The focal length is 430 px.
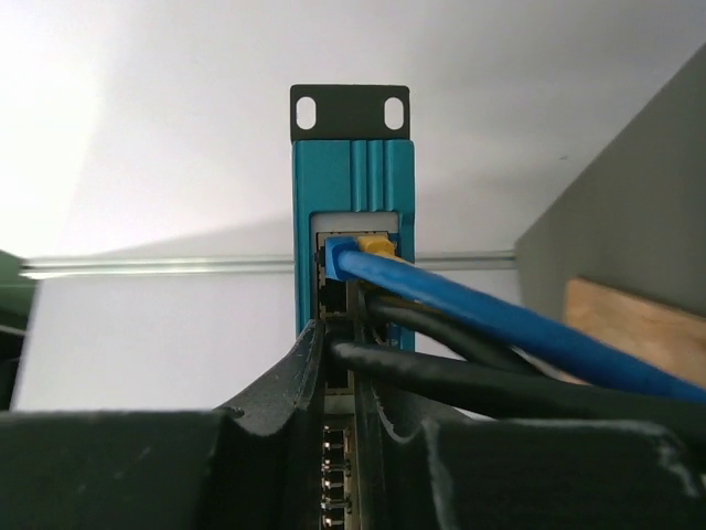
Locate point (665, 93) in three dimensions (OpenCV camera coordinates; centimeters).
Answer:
(28.7, -16.1, 39.2)

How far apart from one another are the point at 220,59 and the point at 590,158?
42.5 cm

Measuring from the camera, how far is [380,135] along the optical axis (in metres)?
0.15

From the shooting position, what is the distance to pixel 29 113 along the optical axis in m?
0.42

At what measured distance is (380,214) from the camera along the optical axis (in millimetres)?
151

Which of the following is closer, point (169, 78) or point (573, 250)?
point (169, 78)

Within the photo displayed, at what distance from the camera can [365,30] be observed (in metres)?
0.34

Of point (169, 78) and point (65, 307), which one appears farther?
point (65, 307)

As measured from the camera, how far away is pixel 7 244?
0.74m

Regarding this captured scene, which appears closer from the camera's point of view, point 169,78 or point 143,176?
point 169,78

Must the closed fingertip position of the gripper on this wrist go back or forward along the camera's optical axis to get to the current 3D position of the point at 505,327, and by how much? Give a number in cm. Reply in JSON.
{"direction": "back", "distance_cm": 6.3}

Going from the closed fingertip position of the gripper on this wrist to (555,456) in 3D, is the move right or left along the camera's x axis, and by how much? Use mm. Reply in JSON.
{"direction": "right", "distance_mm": 19}

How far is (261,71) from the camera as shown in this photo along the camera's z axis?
37.6cm

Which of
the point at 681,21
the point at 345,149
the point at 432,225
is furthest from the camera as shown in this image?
the point at 432,225

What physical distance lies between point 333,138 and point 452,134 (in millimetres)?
354

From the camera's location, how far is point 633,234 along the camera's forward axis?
0.44 meters

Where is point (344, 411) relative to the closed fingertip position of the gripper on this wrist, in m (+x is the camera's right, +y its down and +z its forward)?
(0.001, 0.031, 0.006)

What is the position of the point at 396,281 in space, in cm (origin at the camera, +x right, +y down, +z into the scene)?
(1.0, 0.3, 10.2)

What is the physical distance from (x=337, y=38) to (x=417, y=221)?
1.246 feet

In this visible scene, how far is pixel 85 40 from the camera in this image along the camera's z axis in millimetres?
339

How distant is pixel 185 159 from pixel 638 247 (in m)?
0.50

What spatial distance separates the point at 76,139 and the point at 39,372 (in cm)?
54.5

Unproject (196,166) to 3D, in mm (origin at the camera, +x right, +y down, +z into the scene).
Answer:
(-189, -124, 520)

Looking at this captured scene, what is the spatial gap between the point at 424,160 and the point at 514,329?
1.511ft

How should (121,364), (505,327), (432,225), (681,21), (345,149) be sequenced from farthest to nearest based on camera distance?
(121,364) > (432,225) > (681,21) > (345,149) > (505,327)

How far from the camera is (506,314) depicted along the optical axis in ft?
0.29

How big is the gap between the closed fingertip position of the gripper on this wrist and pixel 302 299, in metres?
0.02
